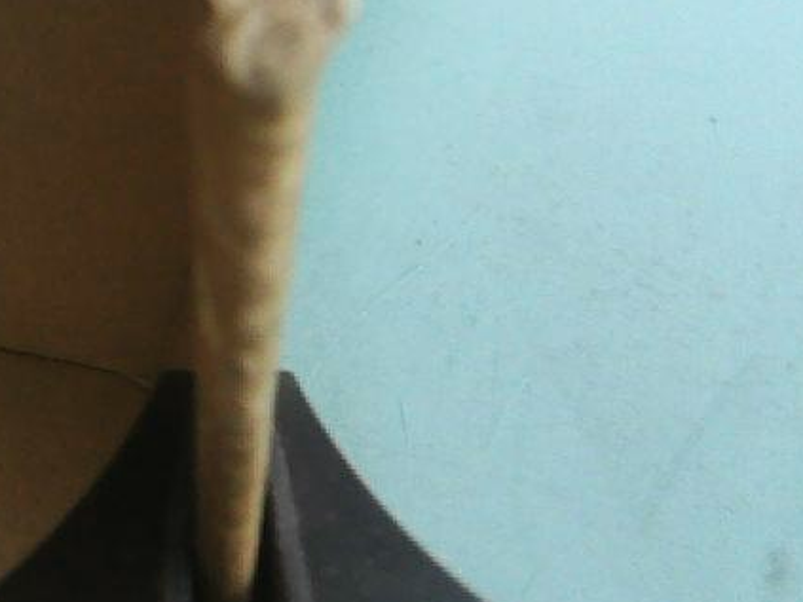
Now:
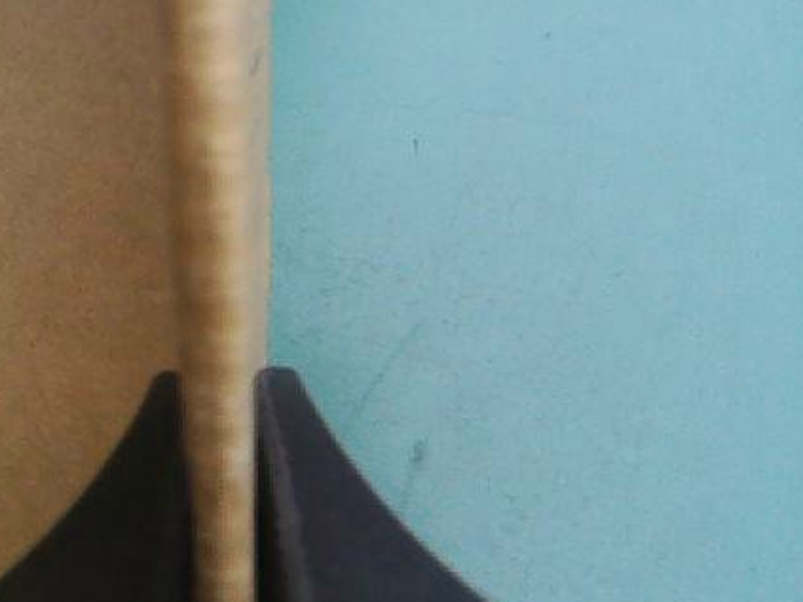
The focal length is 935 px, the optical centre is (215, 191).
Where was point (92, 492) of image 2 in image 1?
on the gripper
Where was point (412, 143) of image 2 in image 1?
[693, 106]
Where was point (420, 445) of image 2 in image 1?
[761, 532]
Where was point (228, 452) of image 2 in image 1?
moved
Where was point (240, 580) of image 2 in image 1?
moved
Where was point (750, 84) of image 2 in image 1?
out of view
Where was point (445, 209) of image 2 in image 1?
[752, 195]
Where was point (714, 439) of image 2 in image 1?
out of view
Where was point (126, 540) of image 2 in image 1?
on the gripper
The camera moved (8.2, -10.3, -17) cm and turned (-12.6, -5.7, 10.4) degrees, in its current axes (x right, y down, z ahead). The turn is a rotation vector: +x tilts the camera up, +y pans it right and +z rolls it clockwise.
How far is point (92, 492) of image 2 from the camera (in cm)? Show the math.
Match in image 1: it moves with the camera, so can't triangulate
Depth by eye ≈ 8.9 cm
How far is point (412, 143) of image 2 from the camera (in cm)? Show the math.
Match in image 1: (693, 106)
Lens distortion: small
Without the rotation = (693, 106) rotated by (12.6, 5.7, -10.4) degrees = (803, -227)
Shift in x = 803 − 412 = 391 px
Pixels from centre = 803 − 215 = 588 px
Depth = (focal length × move right − pixels from centre × move ahead) / shift = (935 × 8.2 − 588 × (-17)) / 391 = (7667 − (-9996)) / 391 = 17663 / 391 = 45.2 cm
